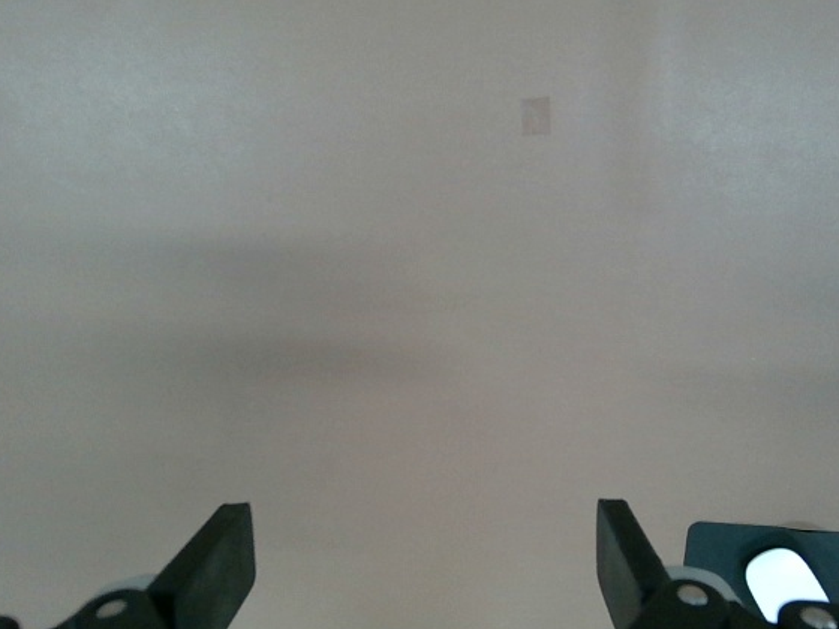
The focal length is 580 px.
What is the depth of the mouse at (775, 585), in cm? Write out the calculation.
Real size: about 5.7 cm
Edges: (753, 597), (810, 569)
Size in the image = sqrt((810 - 753)^2 + (597 - 569)^2) = 64 px
Distance = focal length * real size / size in the image = 580 * 5.7 / 64 = 51.7 cm
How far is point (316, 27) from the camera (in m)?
0.469
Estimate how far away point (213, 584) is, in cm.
12.6
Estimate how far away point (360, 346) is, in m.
0.519
